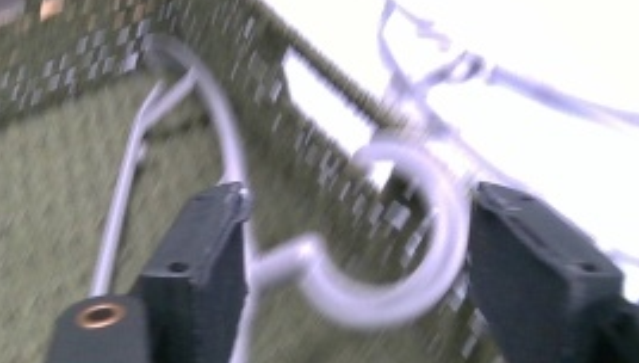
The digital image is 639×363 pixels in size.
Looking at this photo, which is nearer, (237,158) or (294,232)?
(294,232)

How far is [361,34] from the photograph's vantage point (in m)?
0.408

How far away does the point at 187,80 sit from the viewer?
31.8 cm

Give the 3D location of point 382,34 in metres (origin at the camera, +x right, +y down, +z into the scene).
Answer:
(0.049, -0.115, 0.408)

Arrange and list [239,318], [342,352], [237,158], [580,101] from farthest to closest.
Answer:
[580,101] > [237,158] > [342,352] > [239,318]

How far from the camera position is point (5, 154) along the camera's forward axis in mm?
308

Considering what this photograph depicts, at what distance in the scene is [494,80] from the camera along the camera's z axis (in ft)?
1.246

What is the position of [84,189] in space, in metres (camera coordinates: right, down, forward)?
(-0.136, 0.005, 0.295)

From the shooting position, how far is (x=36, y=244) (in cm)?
27.1

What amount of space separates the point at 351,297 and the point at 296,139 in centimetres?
11.6

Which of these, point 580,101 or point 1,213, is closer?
point 1,213

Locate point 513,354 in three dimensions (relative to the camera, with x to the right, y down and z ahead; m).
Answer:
(0.032, 0.029, 0.086)

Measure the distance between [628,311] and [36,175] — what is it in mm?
312

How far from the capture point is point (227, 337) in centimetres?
8.7

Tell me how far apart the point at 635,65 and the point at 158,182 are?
1.171ft

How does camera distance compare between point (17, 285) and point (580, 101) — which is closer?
point (17, 285)

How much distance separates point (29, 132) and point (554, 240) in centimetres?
32.8

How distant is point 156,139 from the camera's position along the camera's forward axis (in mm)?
321

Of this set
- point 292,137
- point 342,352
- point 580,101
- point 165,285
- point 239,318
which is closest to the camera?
point 165,285

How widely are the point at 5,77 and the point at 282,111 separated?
178 millimetres

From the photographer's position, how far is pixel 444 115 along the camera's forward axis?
13.92 inches

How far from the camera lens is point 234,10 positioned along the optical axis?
10.14 inches

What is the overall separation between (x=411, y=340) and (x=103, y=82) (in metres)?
0.259
